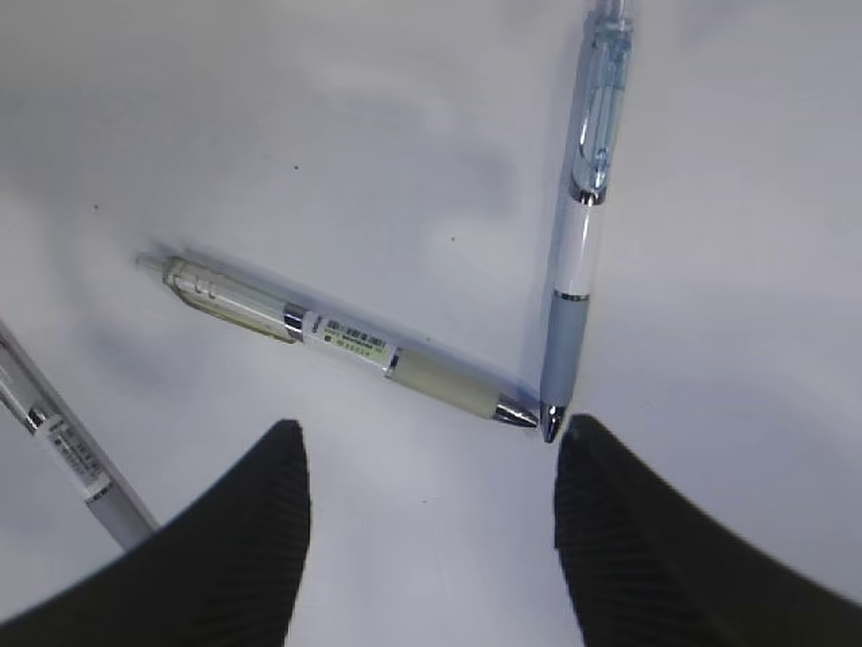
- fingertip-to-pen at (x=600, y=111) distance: 124 mm
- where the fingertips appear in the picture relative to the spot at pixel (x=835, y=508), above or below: above
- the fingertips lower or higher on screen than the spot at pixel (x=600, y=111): lower
